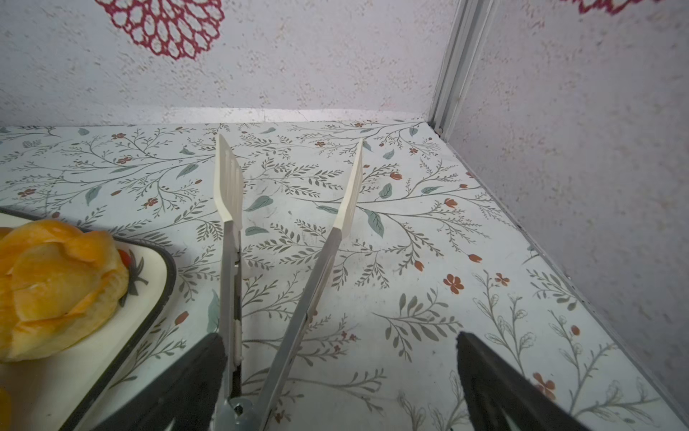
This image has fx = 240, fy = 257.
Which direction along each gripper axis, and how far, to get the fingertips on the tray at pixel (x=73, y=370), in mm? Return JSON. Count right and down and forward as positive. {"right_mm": -167, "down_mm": 64, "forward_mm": 32}
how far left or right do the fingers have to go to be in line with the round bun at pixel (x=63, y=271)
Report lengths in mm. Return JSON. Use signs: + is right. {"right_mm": -169}
